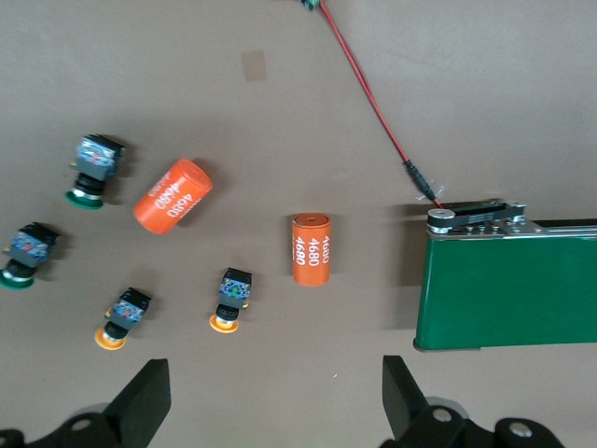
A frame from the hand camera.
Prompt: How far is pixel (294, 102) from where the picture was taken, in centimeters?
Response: Close to 40 cm.

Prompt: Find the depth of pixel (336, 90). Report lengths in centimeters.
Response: The depth is 39 cm.

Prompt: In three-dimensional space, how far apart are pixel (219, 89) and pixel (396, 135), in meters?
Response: approx 0.20 m

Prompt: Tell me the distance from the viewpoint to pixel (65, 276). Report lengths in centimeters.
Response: About 47 cm.

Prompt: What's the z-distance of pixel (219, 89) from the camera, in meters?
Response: It's roughly 0.39 m from the lens.

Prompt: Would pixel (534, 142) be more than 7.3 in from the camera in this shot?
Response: yes

